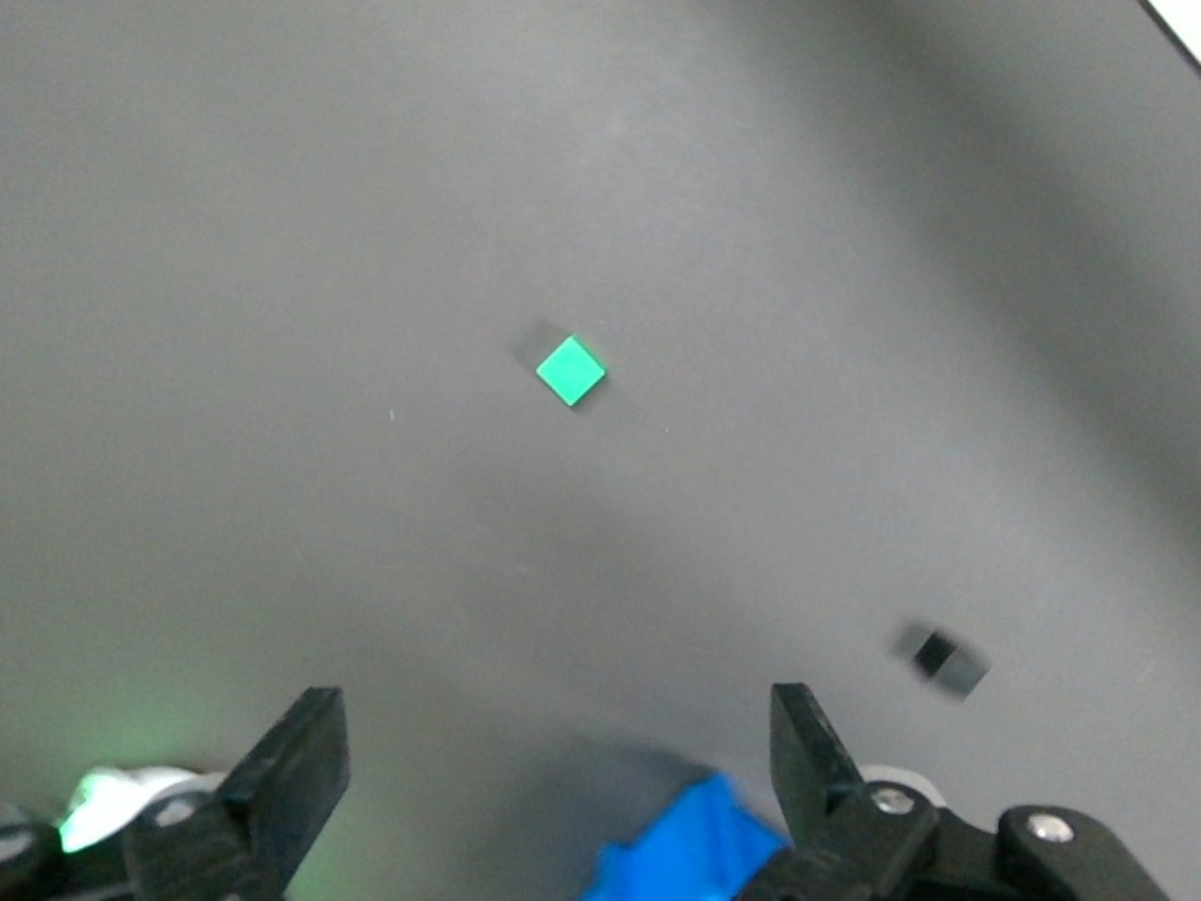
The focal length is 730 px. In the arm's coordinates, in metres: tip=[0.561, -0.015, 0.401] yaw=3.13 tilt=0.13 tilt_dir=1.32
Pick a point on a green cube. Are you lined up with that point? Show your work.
Green cube: pixel (569, 370)
Where the gripper would land: (609, 425)
Offset right in the picture ≈ -0.027 m
Offset up in the picture ≈ 0.046 m
Picture right, in the arm's axes = (cos(yaw), sin(yaw)) = (cos(3.13), sin(3.13)) = (-1.000, 0.012)
Picture up, in the arm's axes = (-sin(yaw), cos(yaw)) = (-0.012, -1.000)
Move = offset right × picture right + offset up × picture up = -0.027 × (-1.000, 0.012) + 0.046 × (-0.012, -1.000) = (0.026, -0.046) m
Goal = tip + move = (0.561, -0.015) + (0.026, -0.046) = (0.587, -0.061) m
Length of the move = √(0.026² + (-0.046)²) = 0.053 m
Lined up (within 0.02 m)? 0.053 ≥ 0.02, so no
